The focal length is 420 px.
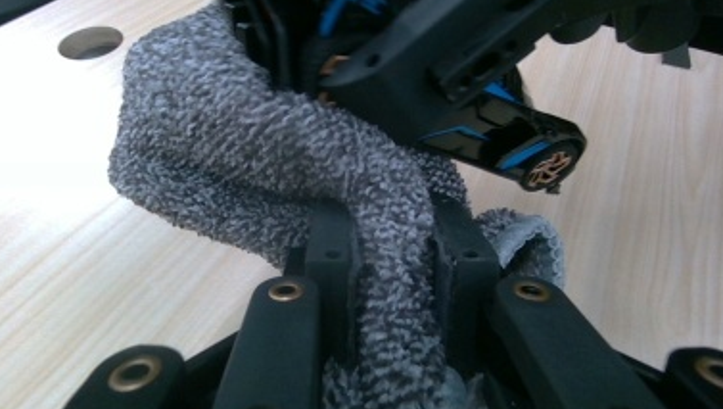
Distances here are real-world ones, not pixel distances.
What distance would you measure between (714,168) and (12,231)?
42.9 centimetres

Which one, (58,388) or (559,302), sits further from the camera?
(58,388)

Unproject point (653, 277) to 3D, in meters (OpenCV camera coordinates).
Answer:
(0.155, 0.039, 0.226)

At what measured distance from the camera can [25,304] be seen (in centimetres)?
19.7

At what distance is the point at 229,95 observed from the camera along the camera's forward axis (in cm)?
9.3

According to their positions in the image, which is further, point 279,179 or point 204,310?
point 204,310

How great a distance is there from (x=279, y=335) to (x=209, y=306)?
0.158 meters

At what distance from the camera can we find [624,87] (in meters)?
0.329

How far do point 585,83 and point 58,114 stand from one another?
390mm

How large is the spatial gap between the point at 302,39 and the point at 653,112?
31.7cm

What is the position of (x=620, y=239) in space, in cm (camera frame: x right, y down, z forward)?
(14.7, 2.0, 24.0)

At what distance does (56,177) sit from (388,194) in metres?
0.246

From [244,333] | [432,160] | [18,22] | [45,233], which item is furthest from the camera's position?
[18,22]

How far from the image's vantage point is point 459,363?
0.264ft

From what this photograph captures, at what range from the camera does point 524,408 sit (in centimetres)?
6.3

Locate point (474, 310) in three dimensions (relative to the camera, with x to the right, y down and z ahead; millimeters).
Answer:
(21, 20, 78)

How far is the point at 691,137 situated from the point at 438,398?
320 mm

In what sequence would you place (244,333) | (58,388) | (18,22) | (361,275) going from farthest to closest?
(18,22)
(58,388)
(361,275)
(244,333)

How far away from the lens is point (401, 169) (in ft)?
0.306

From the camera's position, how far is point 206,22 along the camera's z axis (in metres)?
0.106

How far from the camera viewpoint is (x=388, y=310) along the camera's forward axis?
8.1 cm

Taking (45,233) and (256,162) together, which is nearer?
(256,162)

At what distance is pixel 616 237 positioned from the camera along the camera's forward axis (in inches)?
9.49
